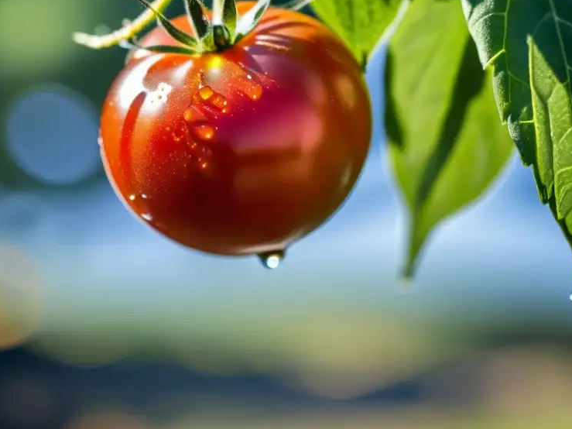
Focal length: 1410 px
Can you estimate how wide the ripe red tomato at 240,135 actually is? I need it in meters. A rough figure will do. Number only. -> 0.06
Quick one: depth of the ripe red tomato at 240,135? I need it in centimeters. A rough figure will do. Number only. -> 32
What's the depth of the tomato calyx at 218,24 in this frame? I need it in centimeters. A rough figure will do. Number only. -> 33
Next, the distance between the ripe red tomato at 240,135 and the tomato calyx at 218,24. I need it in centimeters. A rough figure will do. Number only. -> 3
